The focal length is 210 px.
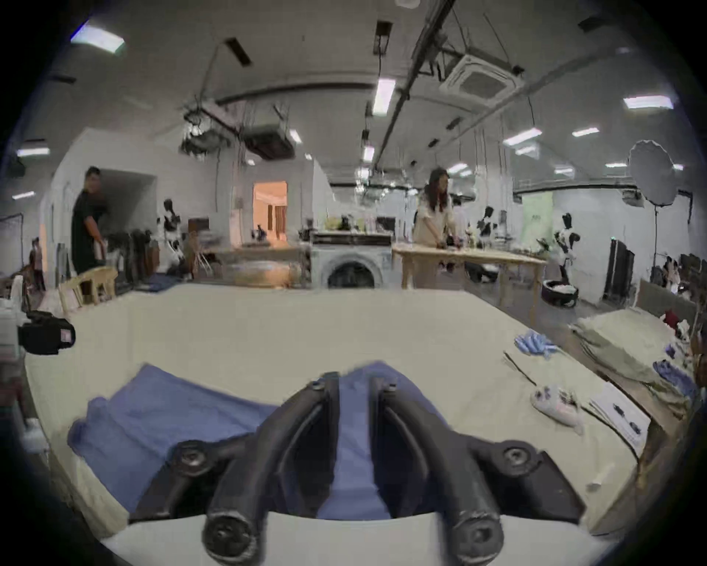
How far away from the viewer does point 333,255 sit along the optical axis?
1.46 metres

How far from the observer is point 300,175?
225.84 inches

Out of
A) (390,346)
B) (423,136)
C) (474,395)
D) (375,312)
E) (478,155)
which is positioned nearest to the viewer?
(474,395)

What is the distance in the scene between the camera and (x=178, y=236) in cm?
290.1

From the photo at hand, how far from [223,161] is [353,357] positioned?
6.90 meters

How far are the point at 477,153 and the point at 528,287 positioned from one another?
462.5cm

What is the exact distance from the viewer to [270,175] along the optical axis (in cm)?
567.4

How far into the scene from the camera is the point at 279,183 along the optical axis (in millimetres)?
5891

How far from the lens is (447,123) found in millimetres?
5758

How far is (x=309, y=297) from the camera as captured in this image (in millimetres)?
938

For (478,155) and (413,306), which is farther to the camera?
(478,155)

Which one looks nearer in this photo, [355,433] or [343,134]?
[355,433]

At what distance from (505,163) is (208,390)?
25.687 feet

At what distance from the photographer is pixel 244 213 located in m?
5.89

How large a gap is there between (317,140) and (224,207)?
4.87m

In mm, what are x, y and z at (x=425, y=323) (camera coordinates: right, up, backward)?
(246, -138, -685)

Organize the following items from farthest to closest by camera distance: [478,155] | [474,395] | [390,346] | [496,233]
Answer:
[478,155] → [496,233] → [390,346] → [474,395]

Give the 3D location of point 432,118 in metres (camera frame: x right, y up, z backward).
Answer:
(2.809, 5.842, -5.558)

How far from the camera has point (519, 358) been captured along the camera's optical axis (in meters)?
0.44

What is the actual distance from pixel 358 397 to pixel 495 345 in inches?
17.73

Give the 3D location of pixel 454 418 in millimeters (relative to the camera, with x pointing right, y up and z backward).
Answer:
(174, -234, -285)

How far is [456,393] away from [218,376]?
1.625ft

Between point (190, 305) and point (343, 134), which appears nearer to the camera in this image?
point (190, 305)
